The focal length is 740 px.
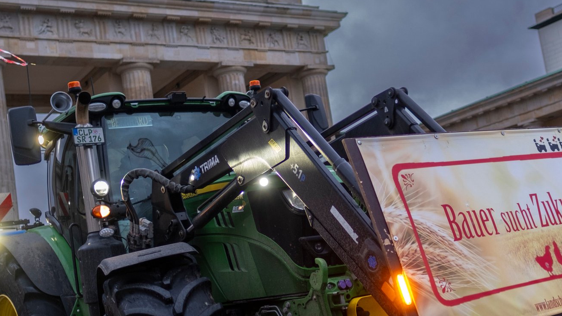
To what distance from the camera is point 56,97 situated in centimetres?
553

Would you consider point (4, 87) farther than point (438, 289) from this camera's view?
Yes

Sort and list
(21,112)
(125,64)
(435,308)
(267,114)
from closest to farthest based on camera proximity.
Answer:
(435,308)
(267,114)
(21,112)
(125,64)

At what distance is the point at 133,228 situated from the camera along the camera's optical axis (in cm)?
513

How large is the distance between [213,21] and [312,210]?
29.7 meters

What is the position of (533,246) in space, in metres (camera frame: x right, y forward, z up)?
(1.37, 4.07, -0.48)

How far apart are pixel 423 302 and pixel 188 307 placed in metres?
1.46

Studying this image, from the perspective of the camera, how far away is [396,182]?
3793mm

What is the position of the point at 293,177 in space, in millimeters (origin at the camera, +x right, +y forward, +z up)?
(72, 4183, -108)

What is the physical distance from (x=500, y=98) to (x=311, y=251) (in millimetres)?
36976

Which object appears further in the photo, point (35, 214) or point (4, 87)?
point (4, 87)

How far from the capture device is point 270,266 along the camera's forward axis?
15.2 feet

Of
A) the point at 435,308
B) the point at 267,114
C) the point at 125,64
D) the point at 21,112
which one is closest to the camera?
the point at 435,308

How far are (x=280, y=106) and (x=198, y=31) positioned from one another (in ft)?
95.9

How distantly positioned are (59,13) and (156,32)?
166 inches

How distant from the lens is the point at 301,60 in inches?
1379

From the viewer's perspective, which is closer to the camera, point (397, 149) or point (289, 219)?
point (397, 149)

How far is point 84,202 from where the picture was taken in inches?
216

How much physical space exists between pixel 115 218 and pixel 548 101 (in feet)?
115

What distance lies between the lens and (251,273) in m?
4.77

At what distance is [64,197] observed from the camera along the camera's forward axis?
6.19 meters

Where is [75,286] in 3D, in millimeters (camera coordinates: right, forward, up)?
(-1579, 5759, -991)

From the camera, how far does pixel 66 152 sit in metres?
6.05
